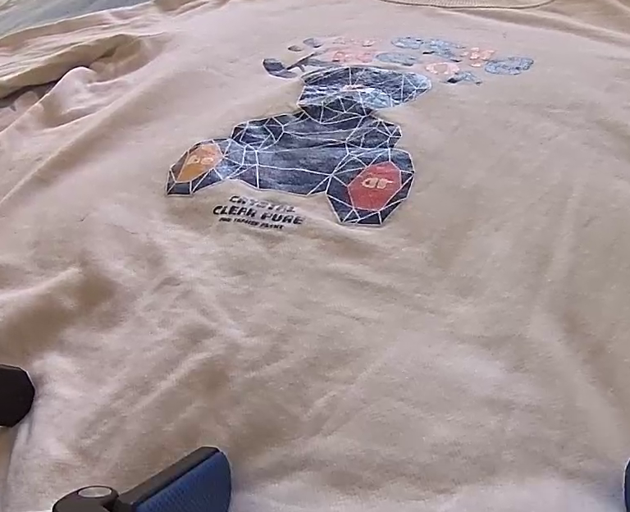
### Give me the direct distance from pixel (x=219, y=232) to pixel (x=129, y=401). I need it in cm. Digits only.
7.6

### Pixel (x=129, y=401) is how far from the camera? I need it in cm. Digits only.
16.9

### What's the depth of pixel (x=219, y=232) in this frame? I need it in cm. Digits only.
22.3

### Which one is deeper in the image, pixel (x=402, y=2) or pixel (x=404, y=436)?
pixel (x=402, y=2)

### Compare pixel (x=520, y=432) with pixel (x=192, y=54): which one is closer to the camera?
pixel (x=520, y=432)

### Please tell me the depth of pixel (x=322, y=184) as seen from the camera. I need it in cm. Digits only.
23.7

